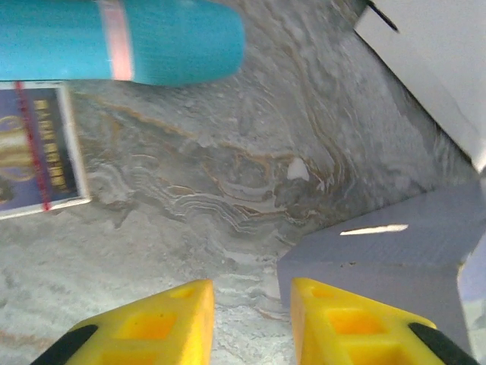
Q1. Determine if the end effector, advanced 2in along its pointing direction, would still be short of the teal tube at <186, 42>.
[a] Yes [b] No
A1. [a]

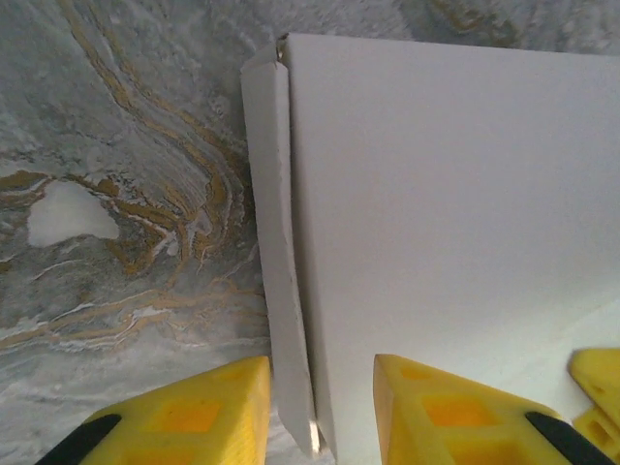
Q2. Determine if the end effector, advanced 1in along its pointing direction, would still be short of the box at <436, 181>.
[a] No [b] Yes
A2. [b]

